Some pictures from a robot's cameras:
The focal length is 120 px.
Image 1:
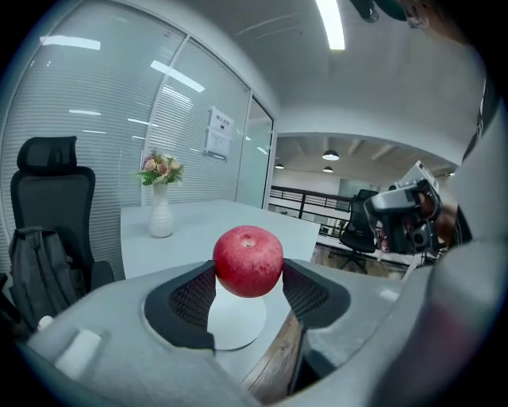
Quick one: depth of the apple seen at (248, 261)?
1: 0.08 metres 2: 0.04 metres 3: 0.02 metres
1

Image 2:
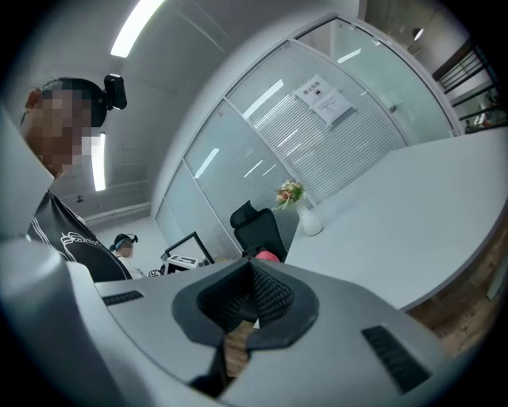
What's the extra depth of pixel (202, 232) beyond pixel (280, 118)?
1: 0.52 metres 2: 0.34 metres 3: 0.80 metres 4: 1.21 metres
3

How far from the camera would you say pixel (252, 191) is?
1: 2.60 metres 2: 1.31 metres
2

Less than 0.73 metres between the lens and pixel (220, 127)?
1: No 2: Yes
1

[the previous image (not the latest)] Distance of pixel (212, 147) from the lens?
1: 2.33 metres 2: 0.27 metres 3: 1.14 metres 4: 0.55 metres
3

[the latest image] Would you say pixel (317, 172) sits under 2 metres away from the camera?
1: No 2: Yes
2

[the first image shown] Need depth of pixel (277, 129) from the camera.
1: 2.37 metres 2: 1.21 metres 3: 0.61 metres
1

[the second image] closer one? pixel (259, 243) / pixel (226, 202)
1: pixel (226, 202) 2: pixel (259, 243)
2

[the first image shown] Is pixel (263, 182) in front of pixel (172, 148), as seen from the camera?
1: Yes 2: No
2

